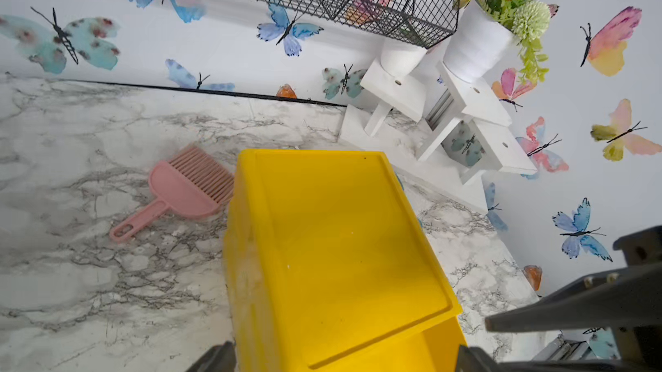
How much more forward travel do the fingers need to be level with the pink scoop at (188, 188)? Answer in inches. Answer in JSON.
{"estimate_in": 13.7}
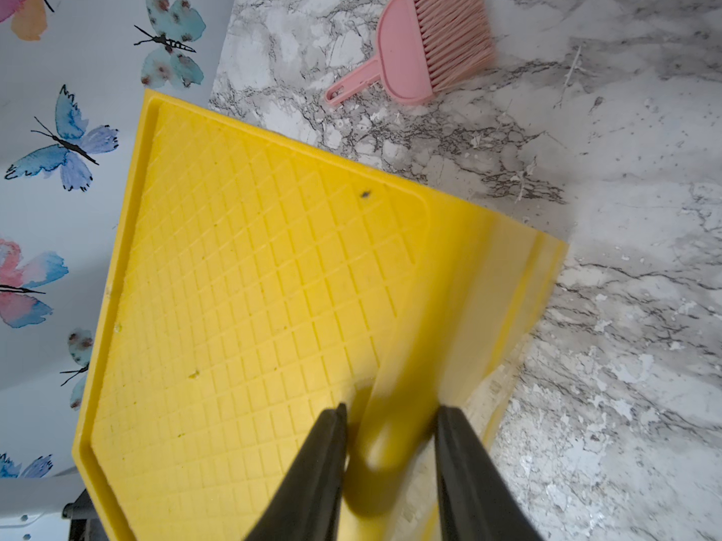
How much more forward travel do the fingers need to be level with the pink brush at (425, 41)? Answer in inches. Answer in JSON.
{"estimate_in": 12.5}
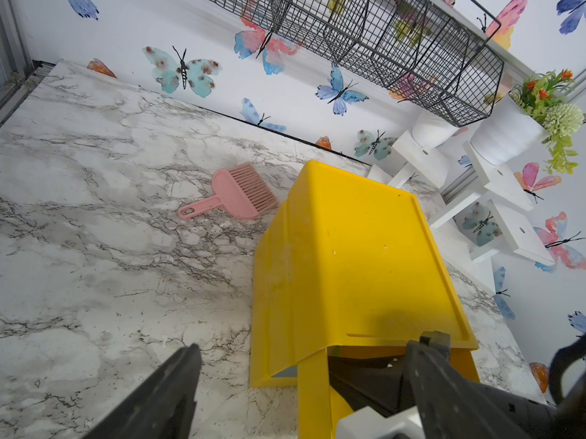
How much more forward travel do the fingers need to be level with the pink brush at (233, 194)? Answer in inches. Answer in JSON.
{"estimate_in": 15.9}
